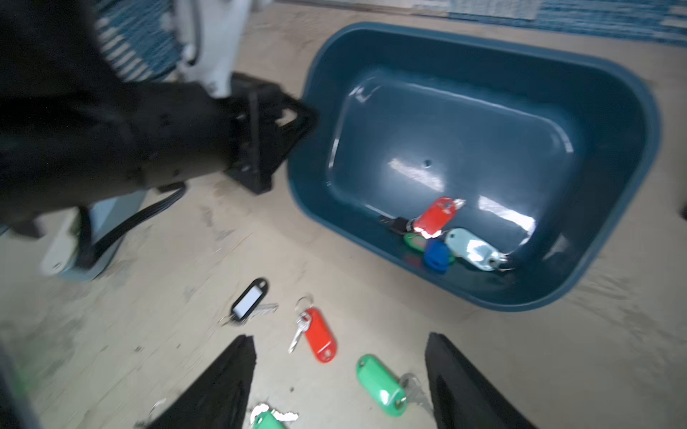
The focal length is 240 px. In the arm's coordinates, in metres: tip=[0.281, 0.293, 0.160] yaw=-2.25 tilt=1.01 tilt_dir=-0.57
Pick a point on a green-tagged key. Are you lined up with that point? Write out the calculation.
Green-tagged key: pixel (379, 384)
Where the gripper would land if it went straight down: (368, 359)
Error right in the picture ≈ 0.009 m
Error up in the picture ≈ -0.017 m
Picture right, in the arm's axes = (cos(yaw), sin(yaw)) = (cos(-2.25), sin(-2.25)) = (-0.628, -0.778)
Picture up, in the arm's axes = (-sin(yaw), cos(yaw)) = (0.778, -0.628)
Move = error right · picture right + error up · picture up = 0.009 · (-0.628, -0.778) + (-0.017) · (0.778, -0.628) = (-0.019, 0.004) m
Target = tip + move = (0.281, 0.293) + (-0.019, 0.004) = (0.262, 0.297) m
Length of the move = √((-0.019)² + 0.004²) = 0.019 m
Lined up (within 0.02 m)? 0.019 < 0.02, so yes
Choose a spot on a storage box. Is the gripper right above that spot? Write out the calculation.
Storage box: pixel (483, 63)
Where the gripper would land if it went straight down: (368, 359)
Error right in the picture ≈ 0.106 m
Error up in the picture ≈ 0.179 m
Picture right, in the arm's axes = (cos(yaw), sin(yaw)) = (cos(-2.25), sin(-2.25)) = (-0.628, -0.778)
Picture up, in the arm's axes = (-sin(yaw), cos(yaw)) = (0.778, -0.628)
Move = error right · picture right + error up · picture up = 0.106 · (-0.628, -0.778) + 0.179 · (0.778, -0.628) = (0.073, -0.195) m
Target = tip + move = (0.281, 0.293) + (0.073, -0.195) = (0.354, 0.098) m
Length of the move = √(0.073² + (-0.195)²) = 0.208 m
Lined up (within 0.02 m)? 0.208 ≥ 0.02, so no
